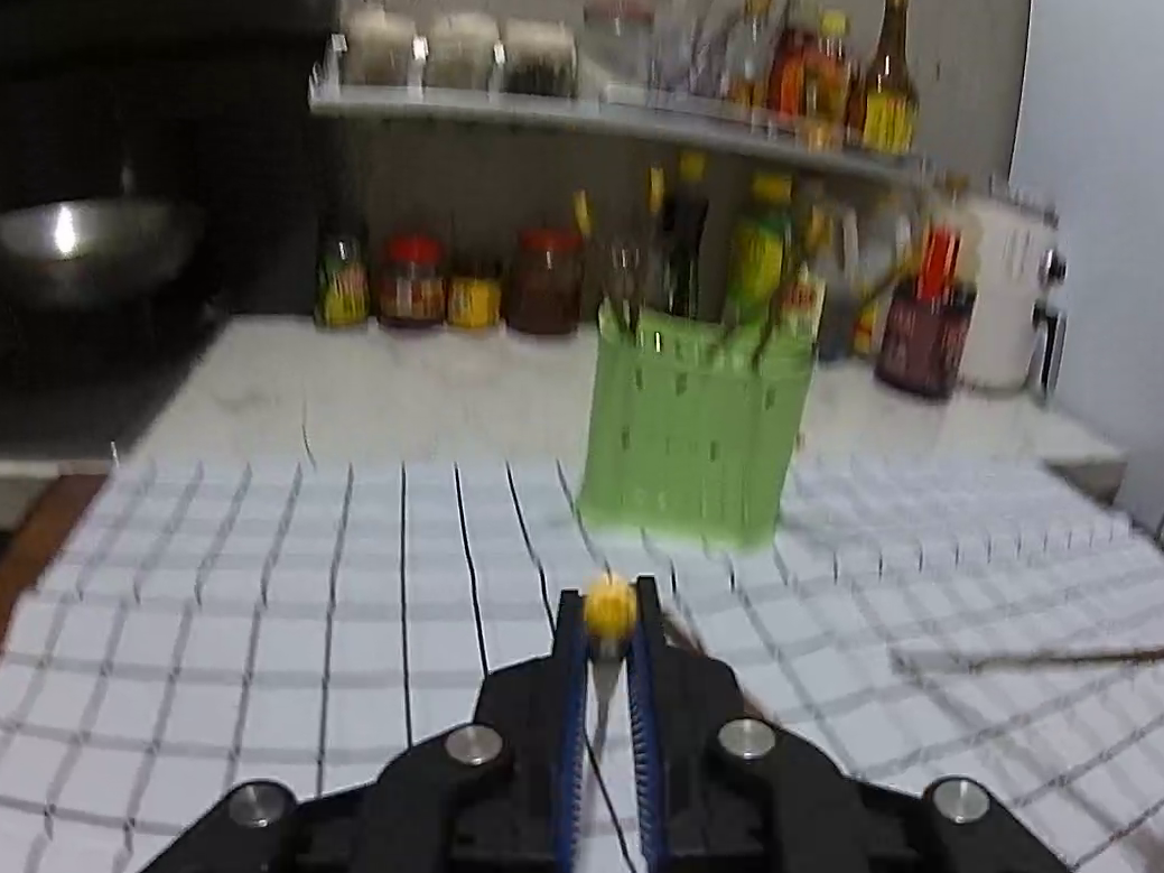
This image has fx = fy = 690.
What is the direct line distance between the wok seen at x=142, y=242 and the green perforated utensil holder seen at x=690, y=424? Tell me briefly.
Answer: About 21.3 inches, straight-line.
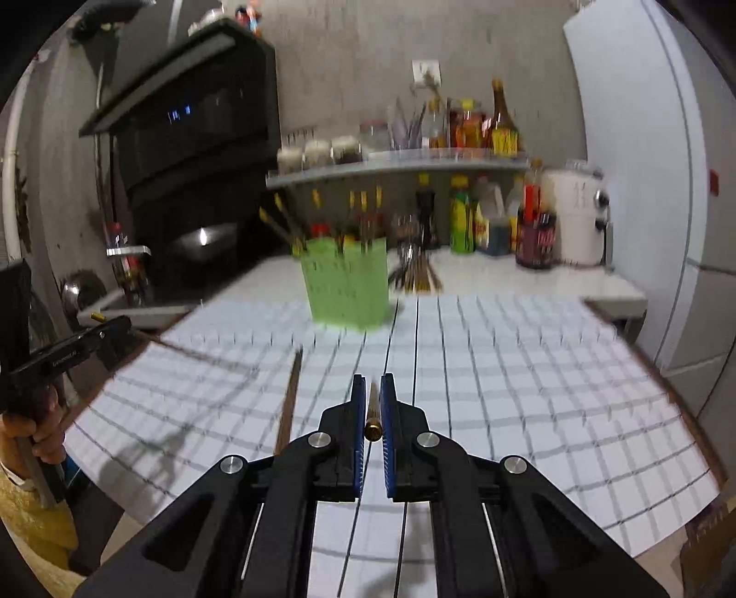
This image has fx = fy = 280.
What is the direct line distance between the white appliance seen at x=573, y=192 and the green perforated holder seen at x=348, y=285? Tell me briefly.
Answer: About 25.8 inches, straight-line.
